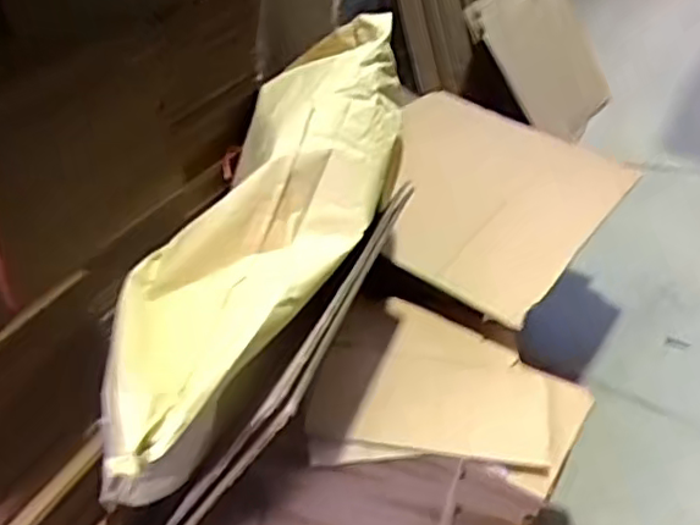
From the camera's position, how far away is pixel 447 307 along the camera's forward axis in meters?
1.23

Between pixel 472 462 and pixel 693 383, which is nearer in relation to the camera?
pixel 472 462

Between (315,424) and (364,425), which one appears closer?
(364,425)

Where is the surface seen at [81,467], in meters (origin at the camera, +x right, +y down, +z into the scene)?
(-0.355, 0.270, 0.980)

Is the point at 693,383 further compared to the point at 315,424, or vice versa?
the point at 693,383

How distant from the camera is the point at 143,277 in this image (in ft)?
3.08

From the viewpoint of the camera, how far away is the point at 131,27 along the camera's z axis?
3.112ft

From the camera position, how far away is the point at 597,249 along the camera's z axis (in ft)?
5.69

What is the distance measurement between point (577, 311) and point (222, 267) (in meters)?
1.02

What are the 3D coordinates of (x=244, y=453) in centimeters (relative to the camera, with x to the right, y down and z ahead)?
(-11.9, 21.7, 84.0)

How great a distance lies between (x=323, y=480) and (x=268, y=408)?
0.38 meters

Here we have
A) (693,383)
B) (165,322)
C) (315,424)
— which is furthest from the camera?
(693,383)

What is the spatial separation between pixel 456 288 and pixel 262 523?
489 mm

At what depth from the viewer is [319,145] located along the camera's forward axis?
3.119 ft

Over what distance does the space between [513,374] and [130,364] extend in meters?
0.55

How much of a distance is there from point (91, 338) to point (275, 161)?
32.9cm

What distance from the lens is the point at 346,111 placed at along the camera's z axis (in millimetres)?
964

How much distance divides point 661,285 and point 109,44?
4.777 ft

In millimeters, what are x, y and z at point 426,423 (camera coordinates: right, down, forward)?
(113, 237, 1087)

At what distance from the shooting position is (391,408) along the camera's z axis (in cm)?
108.2

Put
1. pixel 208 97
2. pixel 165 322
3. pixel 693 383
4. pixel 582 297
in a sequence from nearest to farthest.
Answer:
pixel 165 322
pixel 208 97
pixel 693 383
pixel 582 297

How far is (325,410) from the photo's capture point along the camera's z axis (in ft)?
4.10

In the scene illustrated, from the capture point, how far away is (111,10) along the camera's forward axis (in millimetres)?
918
